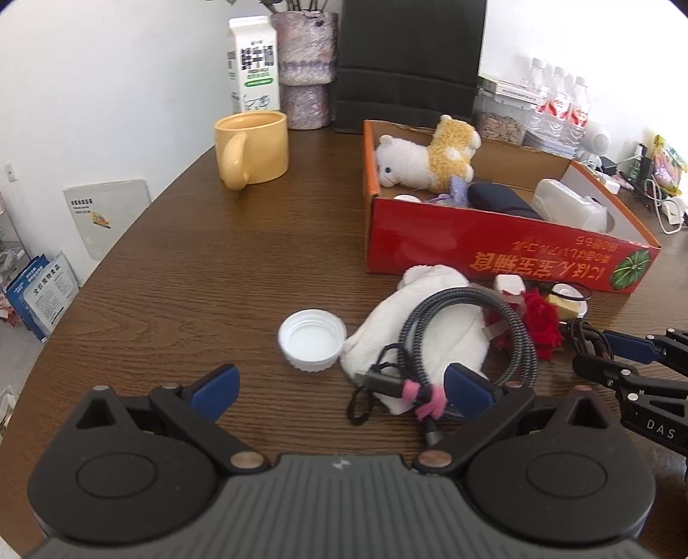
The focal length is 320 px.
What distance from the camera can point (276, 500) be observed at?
4.7cm

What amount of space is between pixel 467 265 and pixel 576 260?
0.367ft

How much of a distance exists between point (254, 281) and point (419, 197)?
22.0cm

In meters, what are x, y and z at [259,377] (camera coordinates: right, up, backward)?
(-0.052, -0.057, -0.193)

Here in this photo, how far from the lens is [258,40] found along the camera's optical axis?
0.40 meters

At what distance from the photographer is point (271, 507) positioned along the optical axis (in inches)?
1.76

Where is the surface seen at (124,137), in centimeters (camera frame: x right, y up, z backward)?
(-60.8, 41.8, -67.5)

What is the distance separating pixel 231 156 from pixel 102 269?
0.18 m

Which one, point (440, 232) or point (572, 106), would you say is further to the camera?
point (572, 106)

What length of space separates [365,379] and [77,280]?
5.064 ft

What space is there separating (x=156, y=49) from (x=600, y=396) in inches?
38.65

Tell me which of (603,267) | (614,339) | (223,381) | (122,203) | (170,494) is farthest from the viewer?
(122,203)

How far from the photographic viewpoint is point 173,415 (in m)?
0.07

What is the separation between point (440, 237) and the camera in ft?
0.77

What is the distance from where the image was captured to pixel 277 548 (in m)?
0.04

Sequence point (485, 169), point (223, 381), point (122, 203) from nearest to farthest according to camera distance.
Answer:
point (223, 381)
point (485, 169)
point (122, 203)

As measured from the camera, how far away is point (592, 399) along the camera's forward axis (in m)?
0.07

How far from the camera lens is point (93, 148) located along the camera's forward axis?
2.255ft

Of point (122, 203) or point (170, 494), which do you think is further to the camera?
point (122, 203)

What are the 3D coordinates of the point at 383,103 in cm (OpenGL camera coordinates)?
(7.5, 33.5, -51.5)

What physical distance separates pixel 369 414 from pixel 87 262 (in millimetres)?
1366

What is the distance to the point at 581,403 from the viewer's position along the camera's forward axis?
71mm

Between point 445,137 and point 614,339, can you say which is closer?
point 614,339
